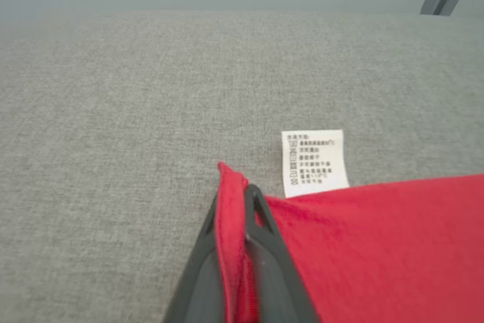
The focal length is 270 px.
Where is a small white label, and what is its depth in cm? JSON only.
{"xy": [312, 147], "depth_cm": 11.2}
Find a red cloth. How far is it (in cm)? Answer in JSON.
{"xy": [446, 262], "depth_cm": 8.7}
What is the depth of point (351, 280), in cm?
8.4
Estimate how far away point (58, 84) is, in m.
0.155
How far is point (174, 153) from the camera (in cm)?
12.0
